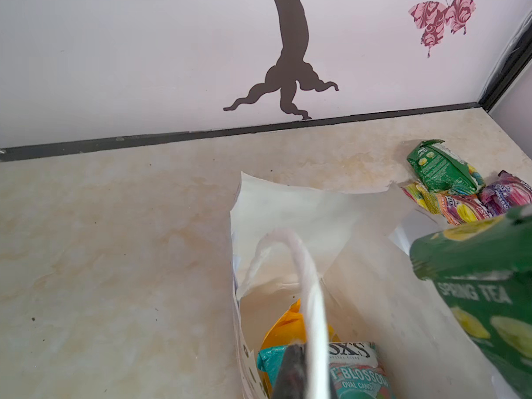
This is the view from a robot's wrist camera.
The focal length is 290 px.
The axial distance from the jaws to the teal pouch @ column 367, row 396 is 8.6 centimeters.
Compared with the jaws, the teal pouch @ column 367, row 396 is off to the right.
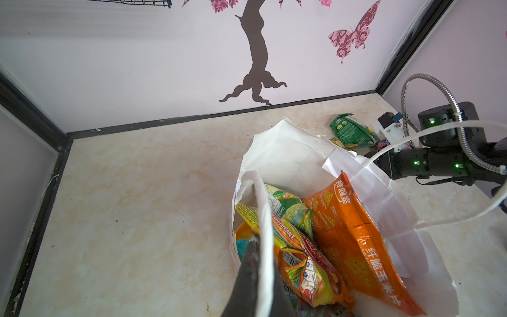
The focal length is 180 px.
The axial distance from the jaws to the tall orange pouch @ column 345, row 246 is 8.1 centimeters.
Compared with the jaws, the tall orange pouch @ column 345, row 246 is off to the right.
